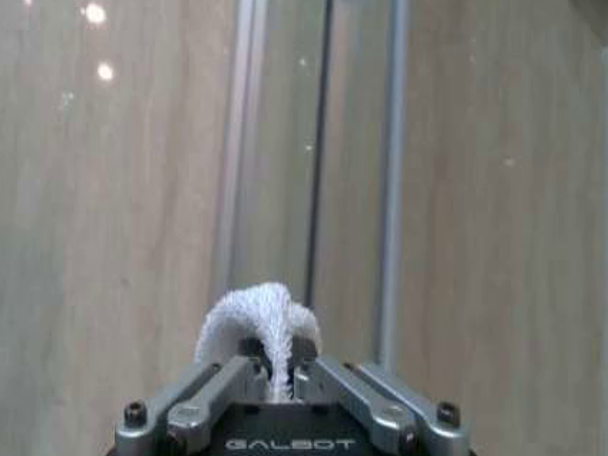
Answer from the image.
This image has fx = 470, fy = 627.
Need depth of the surface at x=131, y=139 from the camera.

745 mm.

Could you estimate how far the surface at x=241, y=154 is from the camera?

Its depth is about 772 mm.

Estimate how far from the lens the surface at x=86, y=326 is.

About 707 mm from the camera.

Judging from the image, how far is the surface at x=17, y=7 from the surface at x=296, y=175?

That's roughly 510 mm.

Give me the direct distance from the surface at x=86, y=326 to the surface at x=241, y=154.

I get 324 mm.

What's the camera's distance to the surface at x=263, y=171?

Depth: 802 mm.

How much distance separates the camera from the surface at x=296, y=175?

Around 841 mm.

